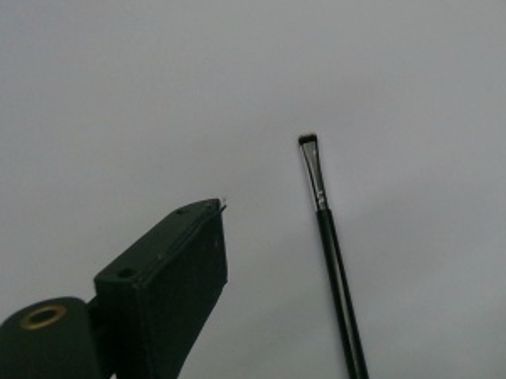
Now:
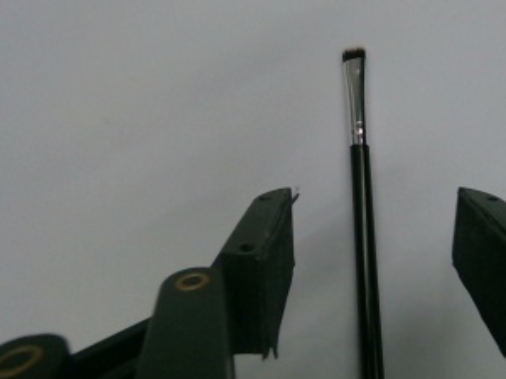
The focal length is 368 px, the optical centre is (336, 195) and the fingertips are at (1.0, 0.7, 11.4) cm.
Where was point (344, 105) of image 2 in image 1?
[305, 179]
